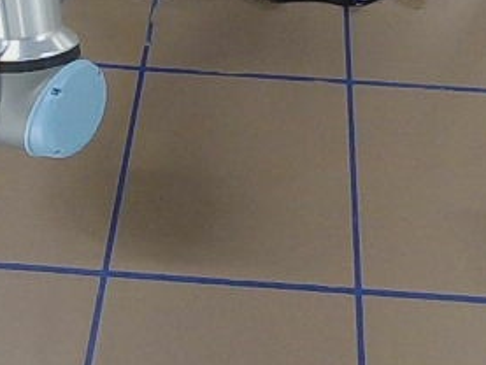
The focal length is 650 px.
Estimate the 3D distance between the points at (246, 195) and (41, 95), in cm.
48.9
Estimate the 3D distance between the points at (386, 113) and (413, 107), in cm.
5.2
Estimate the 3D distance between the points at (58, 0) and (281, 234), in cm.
54.8
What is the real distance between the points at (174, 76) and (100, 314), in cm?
45.9
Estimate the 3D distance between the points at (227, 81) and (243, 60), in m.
0.060
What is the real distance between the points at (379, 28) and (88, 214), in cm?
67.7
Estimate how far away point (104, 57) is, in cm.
126.7
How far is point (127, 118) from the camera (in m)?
1.191
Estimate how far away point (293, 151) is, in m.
1.149
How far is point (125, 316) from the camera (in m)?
0.986
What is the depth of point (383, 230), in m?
1.066
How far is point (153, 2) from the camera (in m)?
1.357
